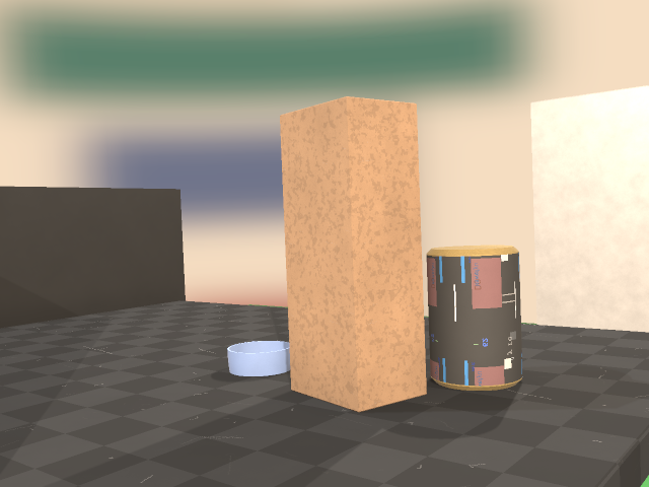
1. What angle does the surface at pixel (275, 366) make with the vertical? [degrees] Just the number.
4
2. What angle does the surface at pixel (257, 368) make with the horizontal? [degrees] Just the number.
86
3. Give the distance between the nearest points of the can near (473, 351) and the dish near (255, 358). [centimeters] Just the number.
13.2
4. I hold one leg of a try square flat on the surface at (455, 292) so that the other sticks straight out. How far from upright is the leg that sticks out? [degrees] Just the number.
90
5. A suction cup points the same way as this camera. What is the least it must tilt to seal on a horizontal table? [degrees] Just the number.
88
